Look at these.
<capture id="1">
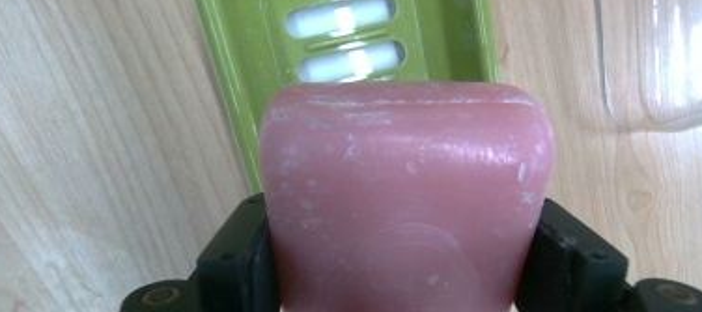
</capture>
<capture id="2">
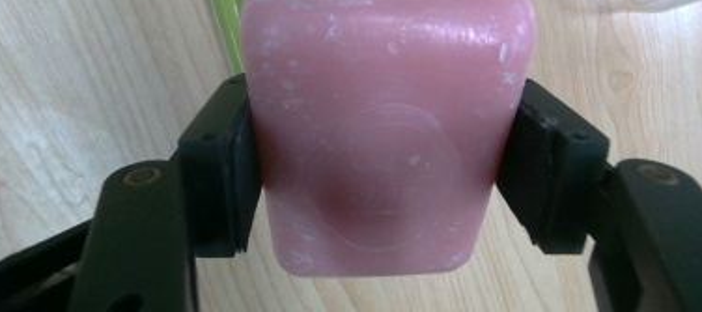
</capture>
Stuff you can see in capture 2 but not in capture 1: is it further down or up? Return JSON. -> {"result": "down"}
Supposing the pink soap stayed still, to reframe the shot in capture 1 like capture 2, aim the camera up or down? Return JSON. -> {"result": "down"}
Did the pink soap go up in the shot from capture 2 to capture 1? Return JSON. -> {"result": "no"}
